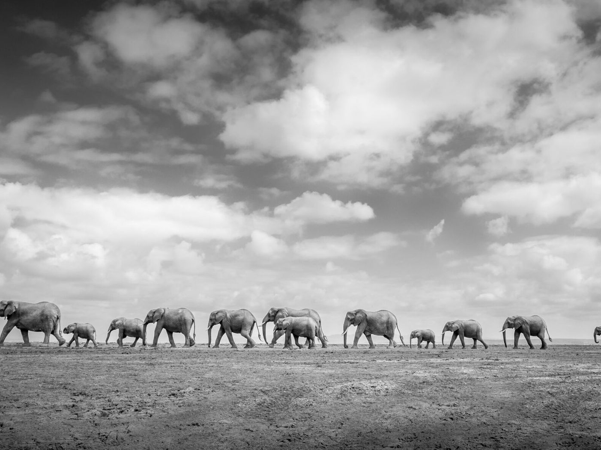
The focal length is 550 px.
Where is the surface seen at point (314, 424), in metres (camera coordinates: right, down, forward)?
(0.32, 4.57, 12.47)

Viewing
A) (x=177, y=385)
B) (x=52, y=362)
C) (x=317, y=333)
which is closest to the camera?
(x=177, y=385)

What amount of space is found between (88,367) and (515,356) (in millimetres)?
21639

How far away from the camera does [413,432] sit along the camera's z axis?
12.1 metres

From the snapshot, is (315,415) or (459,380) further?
(459,380)

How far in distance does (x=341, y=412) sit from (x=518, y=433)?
4.03 meters

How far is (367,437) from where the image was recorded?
11789 mm

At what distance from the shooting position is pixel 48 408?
502 inches

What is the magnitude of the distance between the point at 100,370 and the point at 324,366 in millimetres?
7845

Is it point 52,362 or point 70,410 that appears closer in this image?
point 70,410

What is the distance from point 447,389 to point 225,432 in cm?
678

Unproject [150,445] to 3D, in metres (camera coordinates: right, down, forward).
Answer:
(-3.01, 4.43, 11.00)

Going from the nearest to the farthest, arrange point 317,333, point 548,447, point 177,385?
point 548,447, point 177,385, point 317,333

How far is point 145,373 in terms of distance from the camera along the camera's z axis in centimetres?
1753

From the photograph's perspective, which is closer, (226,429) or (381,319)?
(226,429)

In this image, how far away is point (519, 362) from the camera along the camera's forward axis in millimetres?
23509

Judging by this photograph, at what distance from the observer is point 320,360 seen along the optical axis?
2349 centimetres

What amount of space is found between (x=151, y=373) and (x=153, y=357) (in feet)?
22.3

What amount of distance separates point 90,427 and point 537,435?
9760mm

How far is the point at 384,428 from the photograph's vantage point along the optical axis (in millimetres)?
12266

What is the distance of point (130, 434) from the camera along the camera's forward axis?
11.4 m

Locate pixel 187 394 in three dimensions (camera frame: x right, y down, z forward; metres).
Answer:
(-2.94, 4.43, 14.26)

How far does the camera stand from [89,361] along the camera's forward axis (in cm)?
2073
